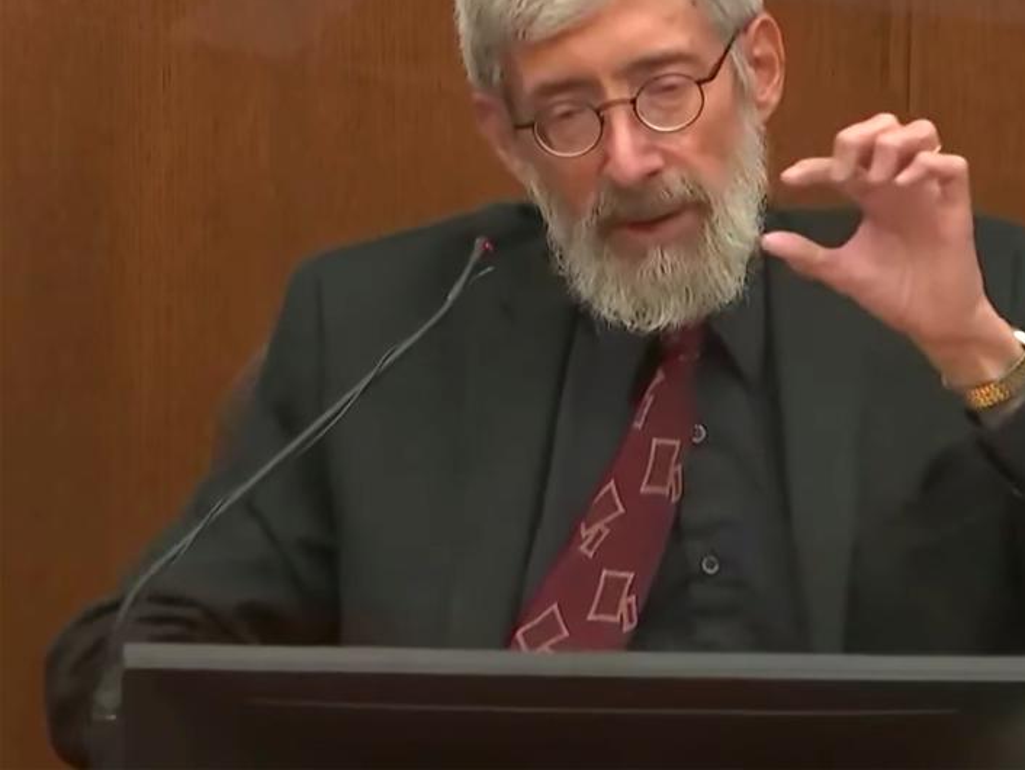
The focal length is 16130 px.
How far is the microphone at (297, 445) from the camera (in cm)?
969.6
